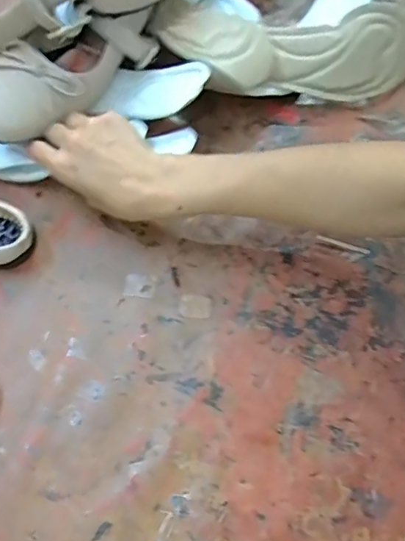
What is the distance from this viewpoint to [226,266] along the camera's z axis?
440mm

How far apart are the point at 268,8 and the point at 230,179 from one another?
288 millimetres

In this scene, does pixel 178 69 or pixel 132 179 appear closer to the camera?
pixel 132 179

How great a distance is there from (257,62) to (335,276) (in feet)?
0.682

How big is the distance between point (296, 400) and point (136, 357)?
144 mm

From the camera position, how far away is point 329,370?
15.83 inches

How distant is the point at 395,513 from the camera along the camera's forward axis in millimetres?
354

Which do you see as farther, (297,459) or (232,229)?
(232,229)

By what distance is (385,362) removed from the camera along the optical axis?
0.404 meters

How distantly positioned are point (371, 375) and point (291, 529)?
0.479 ft

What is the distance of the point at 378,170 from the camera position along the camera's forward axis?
13.55 inches

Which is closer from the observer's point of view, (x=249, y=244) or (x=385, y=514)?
(x=385, y=514)

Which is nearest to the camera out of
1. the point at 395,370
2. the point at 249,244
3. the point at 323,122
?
the point at 395,370

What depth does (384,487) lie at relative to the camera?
362mm

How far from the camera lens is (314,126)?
0.495m

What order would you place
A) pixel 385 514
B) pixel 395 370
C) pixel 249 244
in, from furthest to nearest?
pixel 249 244, pixel 395 370, pixel 385 514

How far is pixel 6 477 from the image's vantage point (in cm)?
36.3

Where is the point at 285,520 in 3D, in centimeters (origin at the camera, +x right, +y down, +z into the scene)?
(6.7, 20.0, 35.1)

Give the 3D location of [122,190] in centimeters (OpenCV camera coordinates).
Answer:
(-6.6, -6.4, 40.2)

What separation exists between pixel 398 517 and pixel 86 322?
30.8cm

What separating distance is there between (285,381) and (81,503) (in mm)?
198

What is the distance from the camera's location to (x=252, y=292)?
0.428 meters

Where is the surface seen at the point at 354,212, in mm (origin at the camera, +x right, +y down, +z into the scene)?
(113, -41, 363)
